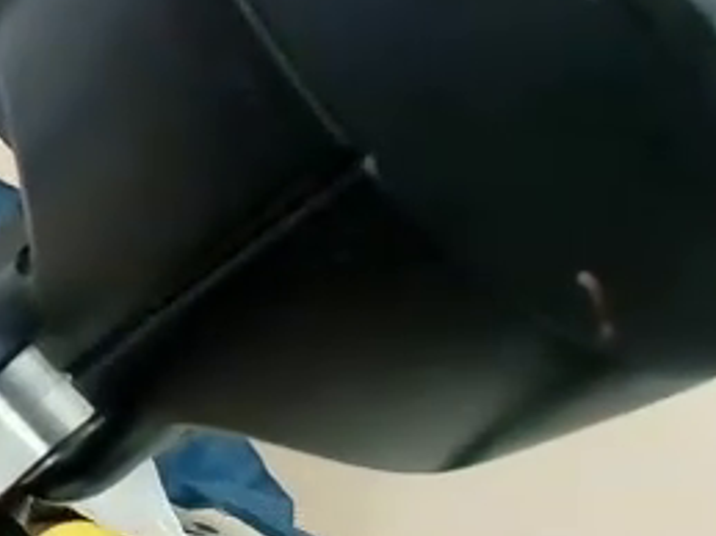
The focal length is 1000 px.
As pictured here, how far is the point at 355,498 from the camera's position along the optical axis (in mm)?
464

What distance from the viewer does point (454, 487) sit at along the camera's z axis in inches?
19.17

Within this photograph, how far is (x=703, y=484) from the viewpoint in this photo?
1.811 feet

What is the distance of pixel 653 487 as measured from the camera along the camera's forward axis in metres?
0.537

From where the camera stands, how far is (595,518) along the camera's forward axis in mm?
515
